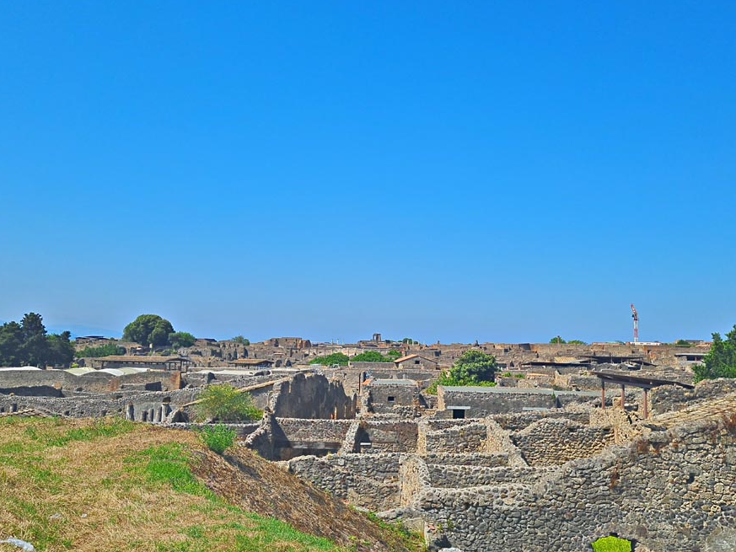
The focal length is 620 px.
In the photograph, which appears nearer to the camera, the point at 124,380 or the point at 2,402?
the point at 2,402

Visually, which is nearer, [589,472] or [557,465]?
[589,472]

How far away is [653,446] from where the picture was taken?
34.0 feet

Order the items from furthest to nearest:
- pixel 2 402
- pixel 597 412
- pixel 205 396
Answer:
pixel 2 402
pixel 205 396
pixel 597 412

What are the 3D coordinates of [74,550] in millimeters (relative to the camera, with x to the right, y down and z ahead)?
(-3470, 3255, 7429)

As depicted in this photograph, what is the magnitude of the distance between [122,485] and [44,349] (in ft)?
260

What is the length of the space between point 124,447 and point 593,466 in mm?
9229

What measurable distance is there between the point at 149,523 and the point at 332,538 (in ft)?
10.9

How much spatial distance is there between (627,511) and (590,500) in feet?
2.22

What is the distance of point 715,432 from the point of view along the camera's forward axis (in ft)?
34.1

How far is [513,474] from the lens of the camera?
40.6 feet

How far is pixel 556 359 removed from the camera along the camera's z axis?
220 ft

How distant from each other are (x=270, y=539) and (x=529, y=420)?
12348 millimetres

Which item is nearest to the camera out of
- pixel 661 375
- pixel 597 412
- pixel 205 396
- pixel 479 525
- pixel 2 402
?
pixel 479 525

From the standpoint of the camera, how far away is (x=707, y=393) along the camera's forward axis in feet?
50.3

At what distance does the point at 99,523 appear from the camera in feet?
27.7

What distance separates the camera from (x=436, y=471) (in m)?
12.7

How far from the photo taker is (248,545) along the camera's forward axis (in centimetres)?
780

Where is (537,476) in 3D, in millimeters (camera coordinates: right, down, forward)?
(3264, 3867, 11983)

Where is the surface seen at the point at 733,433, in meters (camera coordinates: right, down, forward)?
(6.09, 2.64, 10.35)

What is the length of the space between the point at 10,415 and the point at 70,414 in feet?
54.4

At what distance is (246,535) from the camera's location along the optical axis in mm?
8211
